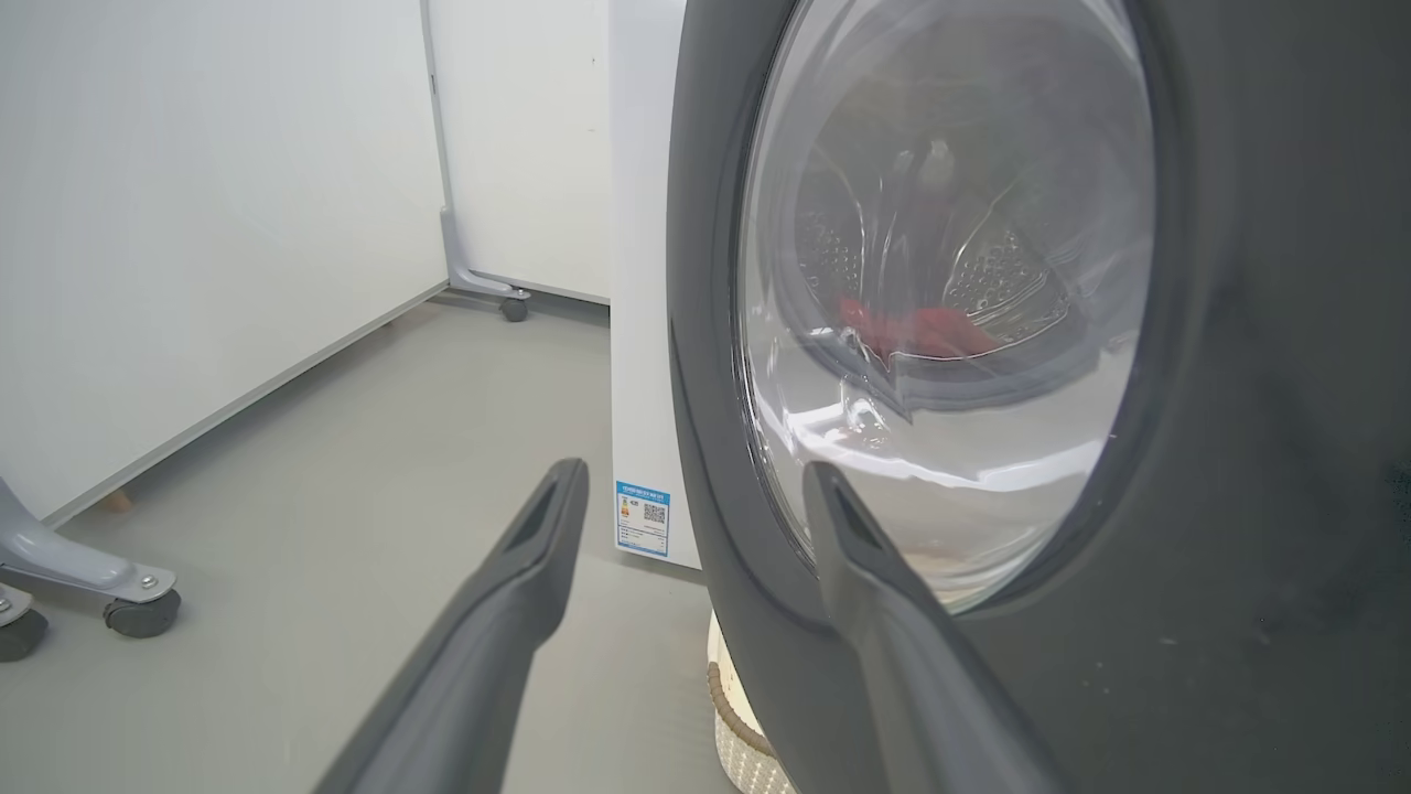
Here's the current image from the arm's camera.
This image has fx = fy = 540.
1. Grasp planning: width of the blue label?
6.1 centimetres
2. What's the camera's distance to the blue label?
60.0 centimetres
